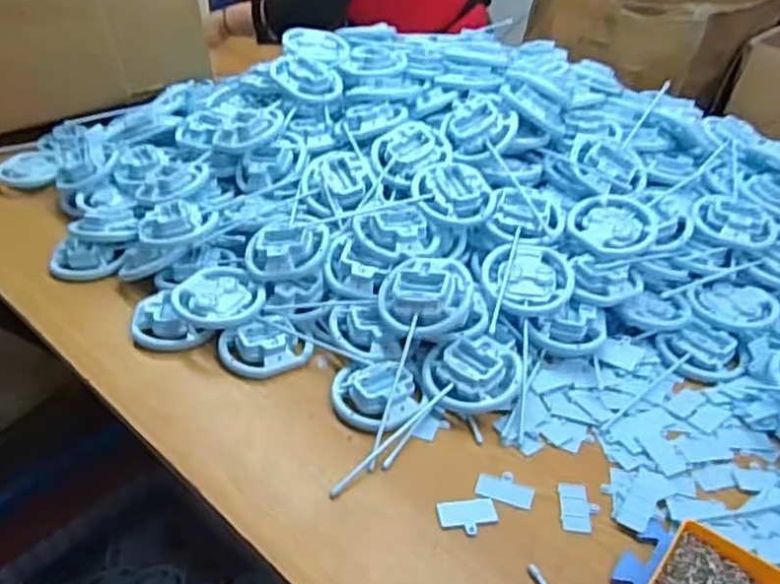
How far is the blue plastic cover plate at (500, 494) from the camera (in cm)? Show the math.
Edges: (477, 479), (534, 498)
Real size ≈ 5.7 cm
Size in pixels = sqrt((534 - 477)^2 + (498 - 479)^2) = 60 px
Focal length ≈ 650 px
Depth = focal length * real size / size in pixels = 650 * 5.7 / 60 = 61.8 cm
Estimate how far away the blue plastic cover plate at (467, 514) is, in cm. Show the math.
Edges: (438, 522), (497, 512)
Real size ≈ 5.4 cm
Size in pixels = sqrt((497 - 438)^2 + (522 - 512)^2) = 60 px
Depth = focal length * real size / size in pixels = 650 * 5.4 / 60 = 58.5 cm
